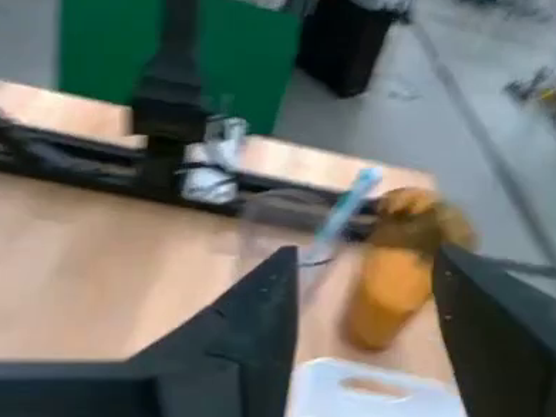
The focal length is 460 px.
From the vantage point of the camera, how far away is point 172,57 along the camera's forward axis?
1.592ft

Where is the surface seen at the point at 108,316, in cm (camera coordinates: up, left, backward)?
(-10.1, 15.7, -44.8)

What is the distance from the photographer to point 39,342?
417 millimetres

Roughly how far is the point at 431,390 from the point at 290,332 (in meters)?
0.328

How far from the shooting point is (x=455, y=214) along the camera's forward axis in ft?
1.406

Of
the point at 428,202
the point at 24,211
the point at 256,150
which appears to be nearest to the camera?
the point at 428,202

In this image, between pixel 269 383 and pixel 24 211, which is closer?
pixel 269 383

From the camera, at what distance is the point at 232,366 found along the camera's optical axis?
5.8 cm

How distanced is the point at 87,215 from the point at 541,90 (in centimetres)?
451.9

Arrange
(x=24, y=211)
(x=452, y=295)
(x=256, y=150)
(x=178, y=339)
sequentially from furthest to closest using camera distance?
1. (x=256, y=150)
2. (x=24, y=211)
3. (x=452, y=295)
4. (x=178, y=339)

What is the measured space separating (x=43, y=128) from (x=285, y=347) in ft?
1.990

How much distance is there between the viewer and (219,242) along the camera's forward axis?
1.821ft

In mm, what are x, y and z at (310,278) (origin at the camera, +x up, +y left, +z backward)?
(-57, -28, -384)

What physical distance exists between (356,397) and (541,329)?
341 mm

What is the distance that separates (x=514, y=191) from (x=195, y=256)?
2718 millimetres

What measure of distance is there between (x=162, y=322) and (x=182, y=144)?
0.652 feet

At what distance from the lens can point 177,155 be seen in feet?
1.774

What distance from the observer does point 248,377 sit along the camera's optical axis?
0.207ft

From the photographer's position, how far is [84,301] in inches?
17.99

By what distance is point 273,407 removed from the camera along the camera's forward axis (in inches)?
3.13

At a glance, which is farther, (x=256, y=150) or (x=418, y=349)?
(x=256, y=150)

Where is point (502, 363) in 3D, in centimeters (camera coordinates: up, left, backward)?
(-2.5, -3.6, -7.1)

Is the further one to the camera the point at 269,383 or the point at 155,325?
the point at 155,325
